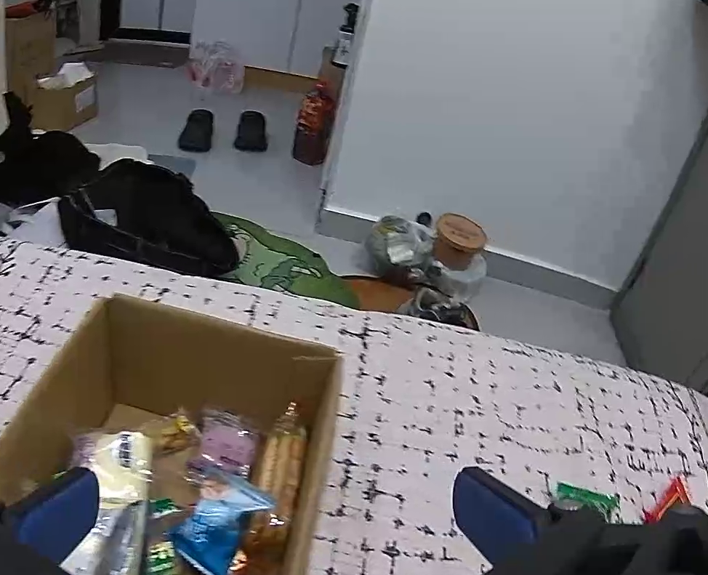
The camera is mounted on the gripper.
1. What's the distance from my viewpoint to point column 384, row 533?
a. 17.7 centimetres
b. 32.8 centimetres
b.
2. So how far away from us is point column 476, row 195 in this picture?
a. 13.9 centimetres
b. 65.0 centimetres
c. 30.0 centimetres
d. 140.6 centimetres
d.
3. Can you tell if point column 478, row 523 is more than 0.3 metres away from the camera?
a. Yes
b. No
b.
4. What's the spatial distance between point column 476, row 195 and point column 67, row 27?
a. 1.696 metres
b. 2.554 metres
b.
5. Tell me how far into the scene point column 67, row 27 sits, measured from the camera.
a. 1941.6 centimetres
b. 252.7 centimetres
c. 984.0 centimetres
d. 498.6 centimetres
b.
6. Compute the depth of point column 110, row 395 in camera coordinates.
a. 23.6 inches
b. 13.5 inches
b.
